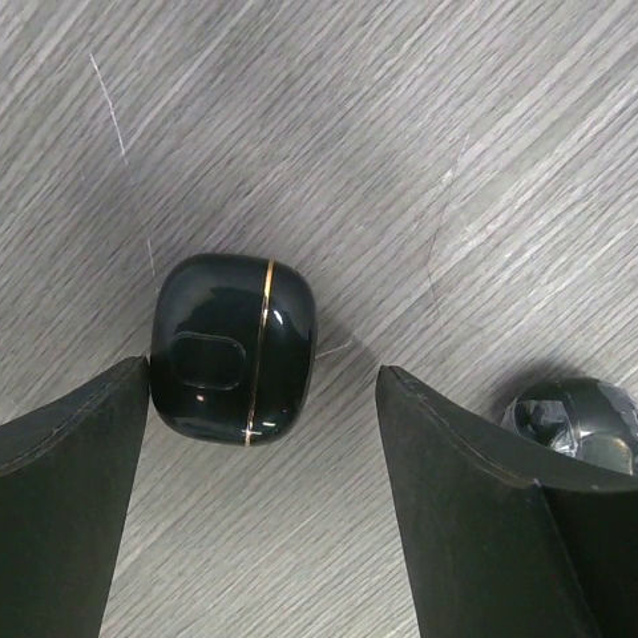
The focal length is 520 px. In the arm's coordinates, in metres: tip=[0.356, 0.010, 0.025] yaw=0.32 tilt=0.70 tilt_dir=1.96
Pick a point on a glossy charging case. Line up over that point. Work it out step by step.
Glossy charging case: pixel (234, 322)
Spot straight below the gripper: (260, 381)
Offset right in the picture ≈ -0.006 m
Offset up in the picture ≈ 0.019 m
Picture right, in the arm's axes = (cos(yaw), sin(yaw)) = (cos(0.32), sin(0.32)) = (0.949, 0.315)
Picture up, in the arm's axes = (-sin(yaw), cos(yaw)) = (-0.315, 0.949)
Move = offset right × picture right + offset up × picture up = -0.006 × (0.949, 0.315) + 0.019 × (-0.315, 0.949) = (-0.012, 0.016) m
Target = tip + move = (0.356, 0.010) + (-0.012, 0.016) = (0.344, 0.026) m
Length of the move = √((-0.012)² + 0.016²) = 0.02000 m
Lined up to begin with (within 0.02 m)? 0.02000 ≥ 0.02, so no
